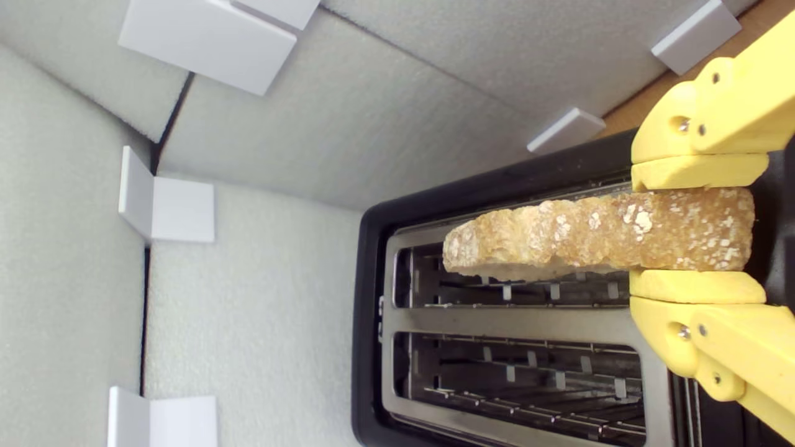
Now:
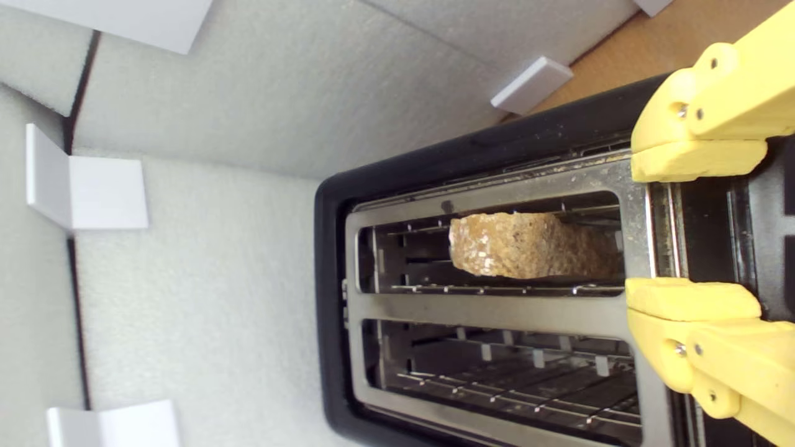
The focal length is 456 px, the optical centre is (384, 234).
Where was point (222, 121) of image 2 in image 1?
[284, 154]
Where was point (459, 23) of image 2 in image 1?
[498, 77]
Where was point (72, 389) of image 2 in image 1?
[131, 376]
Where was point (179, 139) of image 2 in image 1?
[246, 168]
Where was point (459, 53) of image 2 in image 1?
[497, 103]
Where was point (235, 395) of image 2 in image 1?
[274, 399]
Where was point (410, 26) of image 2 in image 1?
[453, 78]
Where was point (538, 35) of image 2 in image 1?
[572, 89]
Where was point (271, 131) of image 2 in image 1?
[325, 165]
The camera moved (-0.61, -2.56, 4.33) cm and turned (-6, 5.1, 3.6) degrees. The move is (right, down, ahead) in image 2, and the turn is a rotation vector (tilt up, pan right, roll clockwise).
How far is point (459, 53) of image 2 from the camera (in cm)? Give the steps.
In image 1: (497, 103)
Lens distortion: small
Without the rotation = (497, 103) rotated by (6, -5.1, -3.6) degrees = (448, 47)
Parallax in x = 448 − 459 = -11 px
Pixels from centre = 448 − 384 = 64 px
Depth = (focal length × move right − pixels from centre × move ahead) / parallax = (456 × (-0.61) − 64 × 4.33) / (-11) = (-278.16 − 277.12) / (-11) = -555.28 / (-11) = 50.5 cm
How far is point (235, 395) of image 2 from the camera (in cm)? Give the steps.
In image 1: (274, 399)
Lens distortion: small
Without the rotation = (274, 399) rotated by (6, -5.1, -3.6) degrees = (244, 358)
Parallax in y = 358 − 395 = -37 px
Pixels from centre = 358 − 234 = 124 px
Depth = (focal length × move down − pixels from centre × move ahead) / parallax = (456 × (-2.56) − 124 × 4.33) / (-37) = (-1167.36 − 536.92) / (-37) = -1704.28 / (-37) = 46.1 cm
